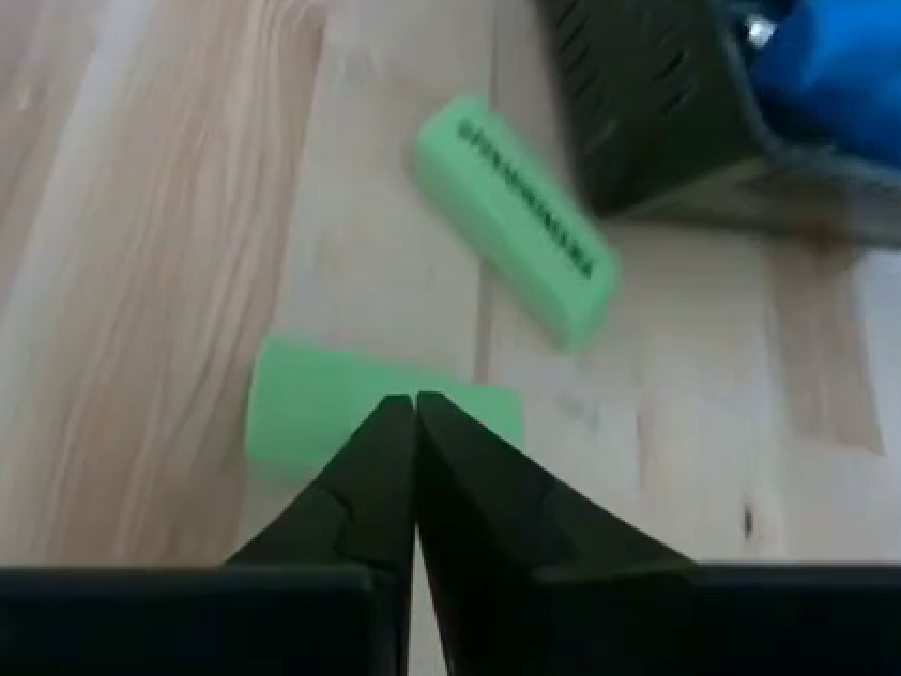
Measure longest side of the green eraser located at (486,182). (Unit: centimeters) Somewhere around 5.6 cm.
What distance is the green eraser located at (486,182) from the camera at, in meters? 0.148 m or so.
